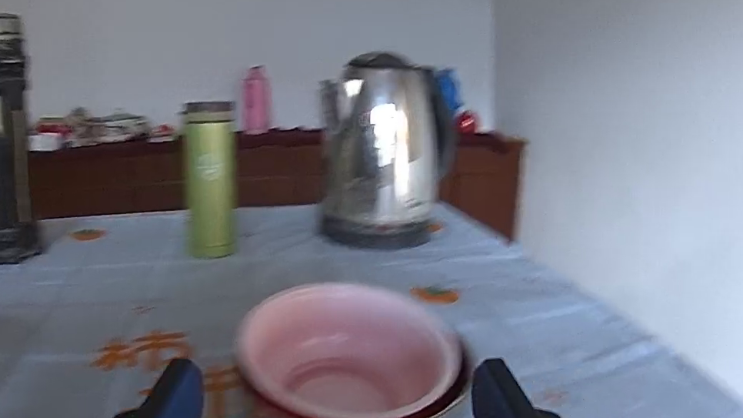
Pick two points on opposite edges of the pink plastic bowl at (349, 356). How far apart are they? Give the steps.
Physical size ~ 11.7 cm
Opposite edges: (237, 346), (459, 363)
Size in the image = sqrt((459 - 237)**2 + (363 - 346)**2) = 223 px
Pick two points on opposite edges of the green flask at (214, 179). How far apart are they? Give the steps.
Physical size ~ 6.0 cm
Opposite edges: (185, 179), (235, 179)
Size in the image = 235 - 185 = 50 px
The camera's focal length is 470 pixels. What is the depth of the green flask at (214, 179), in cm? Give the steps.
Distance from the camera = focal length * physical size / size in the image = 470 * 6.0 / 50 = 56.4 cm
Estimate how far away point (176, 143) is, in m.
2.159
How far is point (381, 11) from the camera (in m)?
2.440
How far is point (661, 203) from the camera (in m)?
1.444
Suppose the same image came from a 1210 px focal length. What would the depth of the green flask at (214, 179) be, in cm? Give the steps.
Distance from the camera = focal length * physical size / size in the image = 1210 * 6.0 / 50 = 145.2 cm
